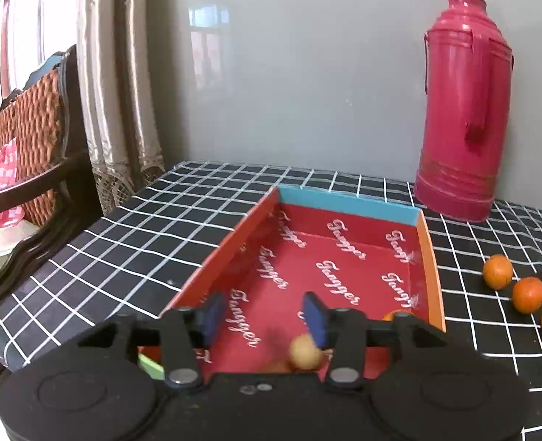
i need the depth for the surface at (187,174)
Answer in cm. Leave out the unit.

53

Say which is more distant from the camera: the surface at (370,40) or the surface at (177,120).

surface at (177,120)

Camera-to-surface at (114,291) range (cm)? Leave out the unit.

24

Does the surface at (94,160) lie farther from the camera than the surface at (229,203)? Reply YES or NO.

YES

How far apart, point to point, are the surface at (187,174) and the surface at (177,120) (cm)? Leave out the unit.

18

